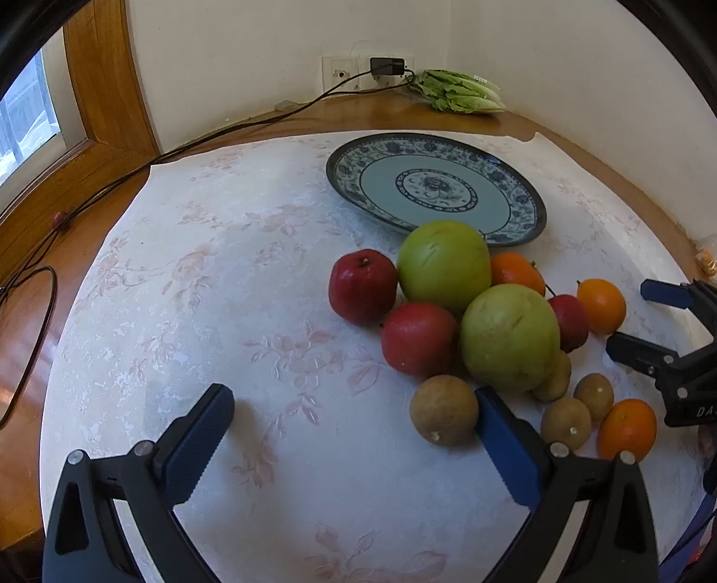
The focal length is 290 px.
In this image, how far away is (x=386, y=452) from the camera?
3.82 inches

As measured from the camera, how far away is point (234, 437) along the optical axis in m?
0.10

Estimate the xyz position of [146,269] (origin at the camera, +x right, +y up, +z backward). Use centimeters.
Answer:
(-14.7, 1.8, -15.9)

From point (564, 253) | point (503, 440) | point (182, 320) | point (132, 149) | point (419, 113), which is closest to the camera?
point (503, 440)

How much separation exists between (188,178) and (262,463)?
28.4 centimetres

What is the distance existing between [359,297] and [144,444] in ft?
0.32

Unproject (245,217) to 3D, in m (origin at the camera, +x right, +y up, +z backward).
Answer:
(-0.081, 0.055, -0.191)

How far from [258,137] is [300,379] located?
349 mm

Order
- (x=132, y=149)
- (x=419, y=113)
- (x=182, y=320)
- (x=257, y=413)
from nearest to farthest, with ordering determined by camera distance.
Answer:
(x=257, y=413) < (x=182, y=320) < (x=132, y=149) < (x=419, y=113)

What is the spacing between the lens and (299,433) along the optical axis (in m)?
0.10

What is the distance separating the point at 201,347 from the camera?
0.12 metres

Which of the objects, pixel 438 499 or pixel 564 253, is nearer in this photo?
pixel 438 499

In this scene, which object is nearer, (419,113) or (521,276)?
(521,276)

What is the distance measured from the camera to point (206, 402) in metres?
0.09

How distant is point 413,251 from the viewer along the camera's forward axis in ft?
0.39

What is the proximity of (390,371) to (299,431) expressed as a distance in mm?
46

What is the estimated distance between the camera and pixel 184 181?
24.4 centimetres

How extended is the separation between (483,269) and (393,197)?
106 millimetres

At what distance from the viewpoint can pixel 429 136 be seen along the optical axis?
26.0 cm

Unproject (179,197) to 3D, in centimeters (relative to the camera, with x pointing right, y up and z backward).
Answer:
(-16.8, 9.2, -22.1)

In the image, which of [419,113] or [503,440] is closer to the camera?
[503,440]

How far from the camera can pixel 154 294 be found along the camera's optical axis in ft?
0.48

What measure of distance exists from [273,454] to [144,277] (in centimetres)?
14.7
